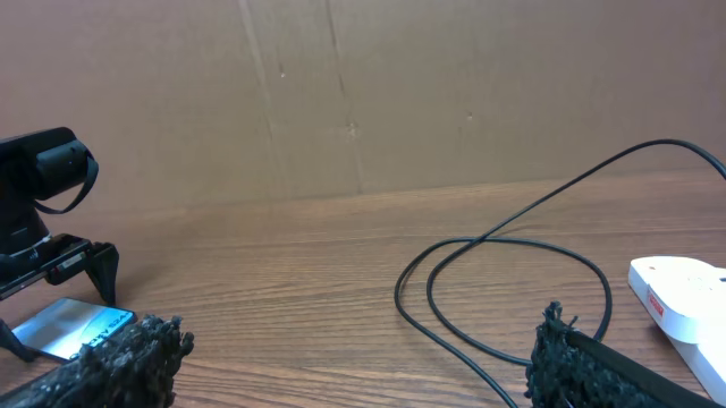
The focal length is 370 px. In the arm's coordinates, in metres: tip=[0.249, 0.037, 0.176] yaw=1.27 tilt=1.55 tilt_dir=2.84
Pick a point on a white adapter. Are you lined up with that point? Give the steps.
White adapter: at (676, 283)
Going straight down, the gripper lands: below the image
Error right in the image ≈ 0.218 m
Error up in the image ≈ 0.155 m
Image right, in the arm's axes = (cos(yaw), sin(yaw)) = (cos(1.27), sin(1.27)) = (0.296, 0.955)
Image up, in the arm's axes = (-sin(yaw), cos(yaw)) = (-0.955, 0.296)
Move = error right * image right + error up * image up = 0.218 * (0.296, 0.955) + 0.155 * (-0.955, 0.296) = (-0.083, 0.254) m
Goal = tip + move = (0.249, 0.037) + (-0.083, 0.254) = (0.166, 0.291) m
Distance to move = sqrt((-0.083)^2 + 0.254^2) = 0.267 m
Lined up (within 0.02 m)? 0.267 >= 0.02, so no
